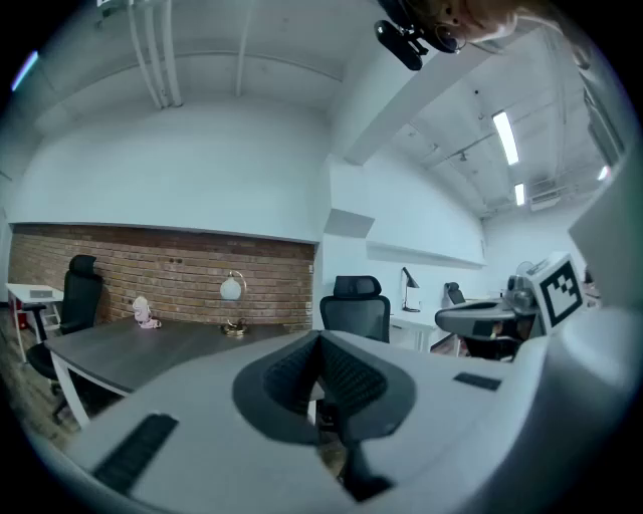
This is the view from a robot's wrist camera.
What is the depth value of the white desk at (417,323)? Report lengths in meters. 1.037
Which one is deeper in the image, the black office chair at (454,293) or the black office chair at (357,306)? black office chair at (454,293)
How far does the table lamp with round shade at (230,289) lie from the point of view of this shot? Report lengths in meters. 0.845
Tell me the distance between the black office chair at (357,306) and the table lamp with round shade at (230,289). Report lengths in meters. 0.832
